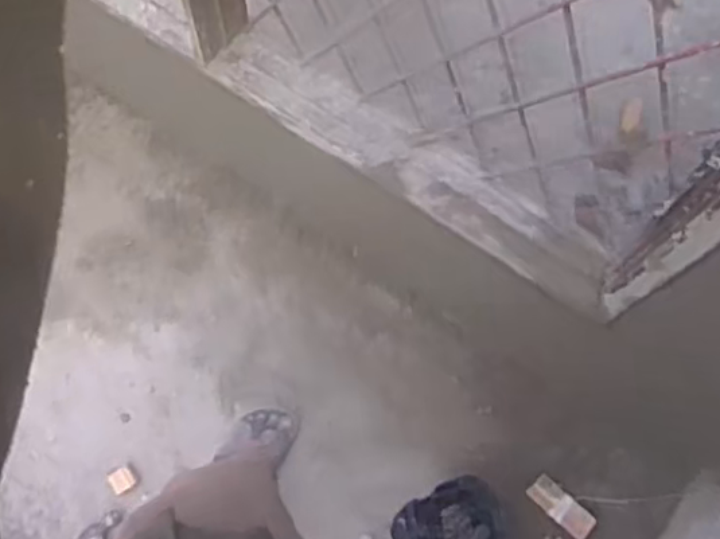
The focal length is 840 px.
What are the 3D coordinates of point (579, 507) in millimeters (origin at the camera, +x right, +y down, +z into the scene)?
(401, 434, 1574)

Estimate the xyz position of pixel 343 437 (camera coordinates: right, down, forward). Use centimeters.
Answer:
(-3.2, 32.4, 164.9)

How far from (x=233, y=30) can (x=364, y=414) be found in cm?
78.9

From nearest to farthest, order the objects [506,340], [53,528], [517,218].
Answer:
[517,218]
[53,528]
[506,340]

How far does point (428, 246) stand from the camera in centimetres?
168.5

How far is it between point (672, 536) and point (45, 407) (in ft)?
3.745

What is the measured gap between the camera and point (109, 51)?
5.737 ft

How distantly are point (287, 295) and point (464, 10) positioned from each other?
813mm

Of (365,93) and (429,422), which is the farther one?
(429,422)

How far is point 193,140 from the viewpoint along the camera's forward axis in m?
1.772

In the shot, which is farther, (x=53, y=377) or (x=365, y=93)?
(x=53, y=377)

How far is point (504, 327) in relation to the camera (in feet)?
5.504

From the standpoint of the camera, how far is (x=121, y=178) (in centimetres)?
174.7

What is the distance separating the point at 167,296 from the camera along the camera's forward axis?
5.535 ft

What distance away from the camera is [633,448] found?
1.597m

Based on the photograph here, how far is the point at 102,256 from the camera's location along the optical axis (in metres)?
1.690

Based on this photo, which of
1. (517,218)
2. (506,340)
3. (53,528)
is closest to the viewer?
(517,218)

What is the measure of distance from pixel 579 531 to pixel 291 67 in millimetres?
982

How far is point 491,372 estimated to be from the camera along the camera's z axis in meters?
1.695

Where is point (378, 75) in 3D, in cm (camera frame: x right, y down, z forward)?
(2.9, -29.8, 127.2)

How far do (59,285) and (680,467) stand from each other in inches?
47.48

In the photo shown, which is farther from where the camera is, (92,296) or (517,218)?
(92,296)

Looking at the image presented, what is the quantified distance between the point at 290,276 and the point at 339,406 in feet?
0.906
